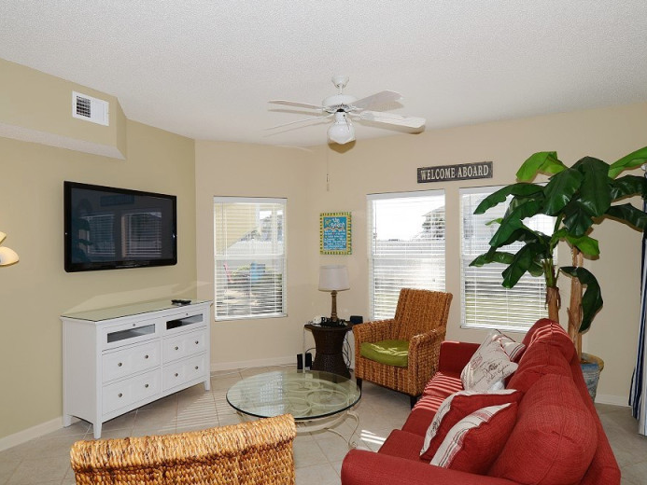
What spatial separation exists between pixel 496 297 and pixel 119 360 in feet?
12.0

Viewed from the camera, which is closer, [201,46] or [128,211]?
[201,46]

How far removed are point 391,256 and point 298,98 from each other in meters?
2.25

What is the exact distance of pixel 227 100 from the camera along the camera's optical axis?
373 centimetres

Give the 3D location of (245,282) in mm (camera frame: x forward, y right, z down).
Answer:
(5272, -961, 486)

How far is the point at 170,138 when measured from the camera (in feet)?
15.5

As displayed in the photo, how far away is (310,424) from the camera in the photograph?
10.5 ft

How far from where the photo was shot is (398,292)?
510 centimetres

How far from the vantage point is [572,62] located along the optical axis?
3.11m

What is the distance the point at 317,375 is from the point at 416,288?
1863mm

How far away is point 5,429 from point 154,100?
2.85 meters

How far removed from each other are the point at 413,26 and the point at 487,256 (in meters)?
2.13

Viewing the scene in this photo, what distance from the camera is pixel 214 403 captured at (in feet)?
13.5

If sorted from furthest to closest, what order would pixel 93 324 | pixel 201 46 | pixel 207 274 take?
1. pixel 207 274
2. pixel 93 324
3. pixel 201 46

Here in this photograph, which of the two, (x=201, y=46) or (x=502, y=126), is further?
(x=502, y=126)

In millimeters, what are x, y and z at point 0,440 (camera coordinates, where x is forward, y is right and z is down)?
(3150, -2397, 1472)

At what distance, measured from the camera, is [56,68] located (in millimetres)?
3070

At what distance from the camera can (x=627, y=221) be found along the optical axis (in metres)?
3.54

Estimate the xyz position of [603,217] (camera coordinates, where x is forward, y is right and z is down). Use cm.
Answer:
(399, 253, -22)

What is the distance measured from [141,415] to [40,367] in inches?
36.6

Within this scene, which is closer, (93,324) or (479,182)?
(93,324)

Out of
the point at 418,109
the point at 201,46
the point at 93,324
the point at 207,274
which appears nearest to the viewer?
the point at 201,46

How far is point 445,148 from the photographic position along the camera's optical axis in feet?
15.7
